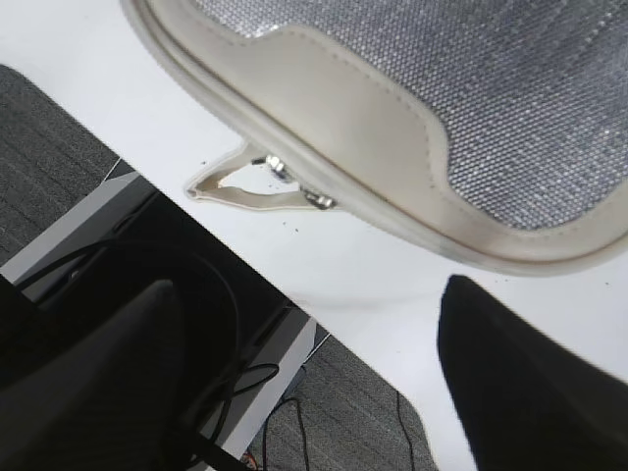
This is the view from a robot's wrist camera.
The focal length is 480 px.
Operator: Could you estimate how far the surface at (495, 437) is from the camera? Use a full sentence.
Robot: The distance from the camera to the surface at (495, 437) is 92 millimetres.
Operator: Now find how far the surface at (94, 129) is from the surface at (11, 166). Use a full sentence.
Robot: As the crow flies, the surface at (11, 166) to the surface at (94, 129) is 957 millimetres.
Operator: Please report the distance between the lens and the surface at (36, 130). Use a full sentence.
Robot: From where the picture was taken, the surface at (36, 130) is about 1043 millimetres away.
Operator: Which has the larger distance to the camera, the surface at (11, 166) or the surface at (94, 129)? Use a full sentence.
Robot: Between the surface at (11, 166) and the surface at (94, 129), the object deeper in the scene is the surface at (11, 166).
